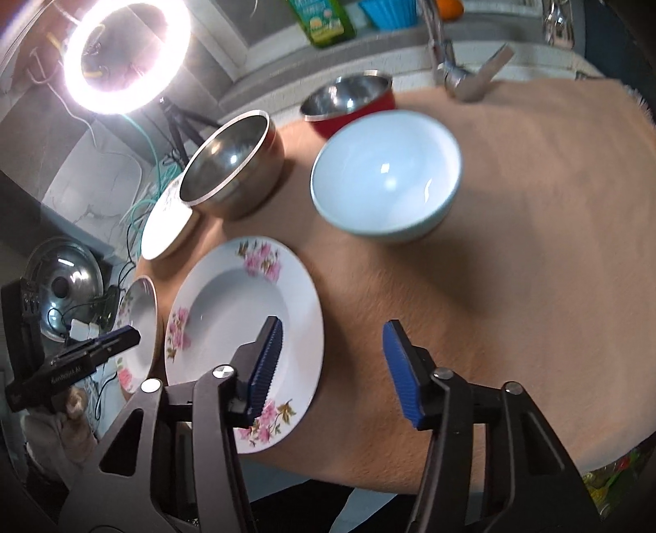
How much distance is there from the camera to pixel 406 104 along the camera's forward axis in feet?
0.86

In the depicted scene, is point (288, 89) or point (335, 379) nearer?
point (335, 379)

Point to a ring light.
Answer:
(123, 53)

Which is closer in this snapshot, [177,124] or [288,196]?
[288,196]

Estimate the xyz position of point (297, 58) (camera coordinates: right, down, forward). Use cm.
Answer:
(-6.1, -40.6, 38.4)

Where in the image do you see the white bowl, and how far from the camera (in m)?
[385, 177], 0.196 m

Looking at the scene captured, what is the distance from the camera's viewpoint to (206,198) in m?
0.22

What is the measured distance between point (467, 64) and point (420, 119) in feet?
0.73

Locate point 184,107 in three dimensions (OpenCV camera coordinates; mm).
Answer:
(-333, -355, 436)

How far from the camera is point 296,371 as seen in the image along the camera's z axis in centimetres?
17.1

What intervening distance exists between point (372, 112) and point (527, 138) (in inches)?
6.62

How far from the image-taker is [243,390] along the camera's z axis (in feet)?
0.23

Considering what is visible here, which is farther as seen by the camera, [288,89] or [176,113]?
[288,89]

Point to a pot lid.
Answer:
(62, 288)

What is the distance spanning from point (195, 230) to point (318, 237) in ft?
0.69

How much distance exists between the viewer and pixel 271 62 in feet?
1.43

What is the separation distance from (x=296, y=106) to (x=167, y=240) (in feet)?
1.18

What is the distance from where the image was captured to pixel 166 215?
40.2cm

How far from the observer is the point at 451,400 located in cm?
6.1

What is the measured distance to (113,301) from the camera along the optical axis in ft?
1.54
